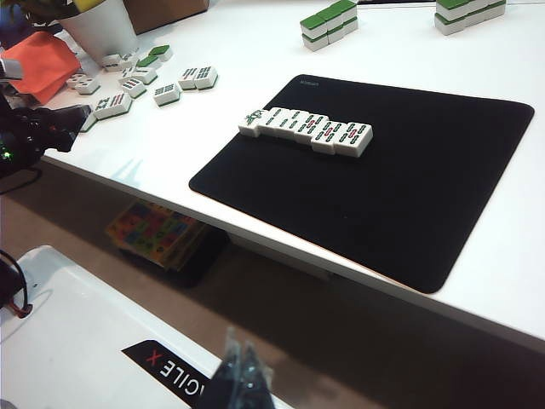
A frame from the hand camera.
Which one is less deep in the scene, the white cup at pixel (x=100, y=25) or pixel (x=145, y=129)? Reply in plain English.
The nearer one is pixel (x=145, y=129).
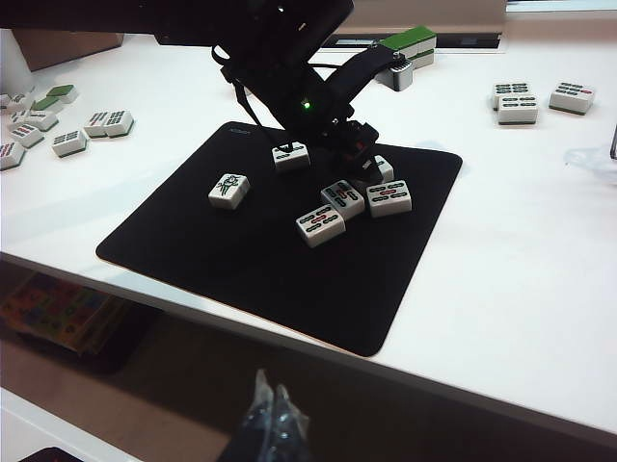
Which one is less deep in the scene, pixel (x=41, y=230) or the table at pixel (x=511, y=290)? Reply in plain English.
The nearer one is the table at pixel (x=511, y=290).
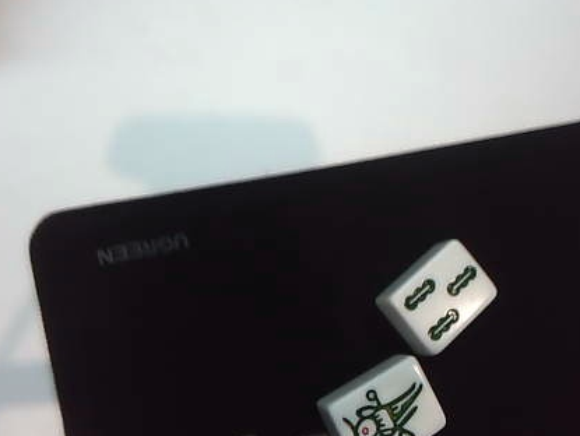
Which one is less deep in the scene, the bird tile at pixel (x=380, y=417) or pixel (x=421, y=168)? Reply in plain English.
The nearer one is the bird tile at pixel (x=380, y=417).
